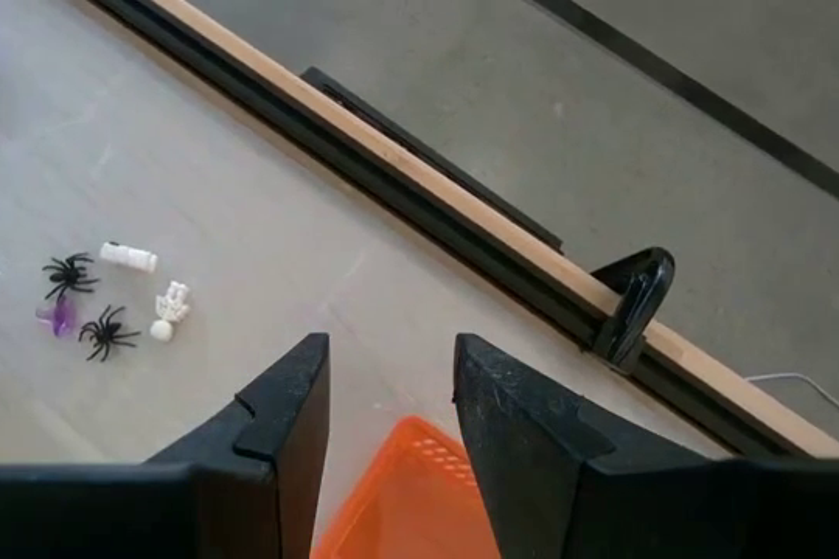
Query: From the wrist camera, does the orange basket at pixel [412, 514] show up left or right of the gripper?
a) left
b) right
Result: b)
Query: The small white ball: how far in front of the fingers, along the direction the hand points?
a) 37 cm
b) 17 cm
Result: b)
Query: What's the spacing between the jaw tips and the small purple trinket?
a) 26 cm
b) 86 cm
c) 48 cm
Result: a)
Query: Determine the left-right offset of the small white ball from the fingertips.
a) right 13 cm
b) left 13 cm
Result: b)
Query: Along the approach vector, what's the offset from the TCP to the orange basket?
a) 12 cm
b) 17 cm
Result: a)
